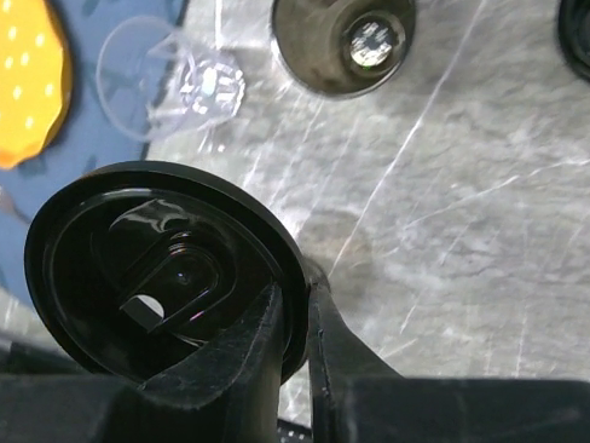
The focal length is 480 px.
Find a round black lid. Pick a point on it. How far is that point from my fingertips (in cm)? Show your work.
Where the fingertips would meet: pixel (295, 295), depth ≈ 14.9 cm
Round black lid: pixel (149, 254), depth ≈ 15.8 cm
Ahead = object depth - fingertip depth = 15.8 - 14.9 = 0.9 cm
Right of the fingertips ≈ -4.9 cm
Down from the fingertips ≈ -1.2 cm
Total distance = sqrt(ahead^2 + right^2 + down^2) = sqrt(0.9^2 + (-4.9)^2 + (-1.2)^2) = 5.1 cm
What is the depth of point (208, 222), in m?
0.148
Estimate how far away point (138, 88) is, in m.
0.435
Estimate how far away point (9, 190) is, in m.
0.513
